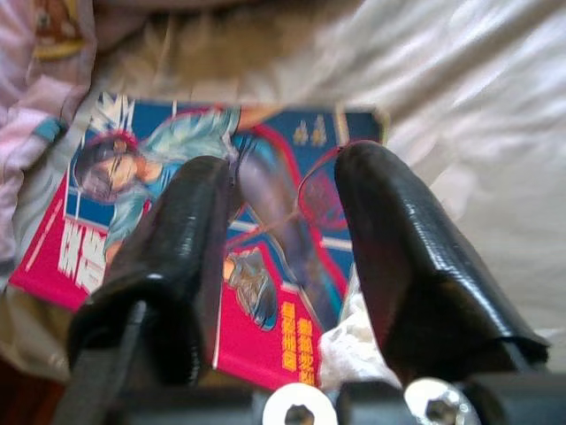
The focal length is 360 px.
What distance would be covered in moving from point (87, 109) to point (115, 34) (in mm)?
74

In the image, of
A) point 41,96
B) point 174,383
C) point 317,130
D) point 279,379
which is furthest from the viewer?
point 41,96

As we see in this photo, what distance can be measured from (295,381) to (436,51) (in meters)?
0.213

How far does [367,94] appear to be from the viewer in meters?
0.226

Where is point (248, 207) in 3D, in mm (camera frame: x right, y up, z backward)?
(-21, 0, -200)

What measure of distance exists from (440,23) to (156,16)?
237mm

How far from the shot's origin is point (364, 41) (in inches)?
9.70

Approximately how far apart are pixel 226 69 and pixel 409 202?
0.789 ft

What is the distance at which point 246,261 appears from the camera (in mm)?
188

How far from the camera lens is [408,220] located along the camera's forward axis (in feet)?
0.209

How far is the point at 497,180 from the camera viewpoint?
186mm

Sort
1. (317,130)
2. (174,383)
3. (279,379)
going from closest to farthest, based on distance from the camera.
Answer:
(174,383), (279,379), (317,130)

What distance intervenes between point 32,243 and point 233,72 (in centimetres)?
18.4

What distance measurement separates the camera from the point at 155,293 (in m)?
0.065

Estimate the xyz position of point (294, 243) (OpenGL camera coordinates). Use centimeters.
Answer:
(0.5, -1.8, -18.4)

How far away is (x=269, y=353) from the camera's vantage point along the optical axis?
16.6 centimetres

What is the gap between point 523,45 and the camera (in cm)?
21.7

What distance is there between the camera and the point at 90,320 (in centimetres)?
6.4

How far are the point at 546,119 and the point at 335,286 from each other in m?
0.149

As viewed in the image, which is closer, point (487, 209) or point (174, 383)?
point (174, 383)

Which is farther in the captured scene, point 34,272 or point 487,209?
point 34,272

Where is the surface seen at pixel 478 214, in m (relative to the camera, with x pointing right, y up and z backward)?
(0.099, -0.003, -0.180)

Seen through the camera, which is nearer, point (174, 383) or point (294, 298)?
point (174, 383)
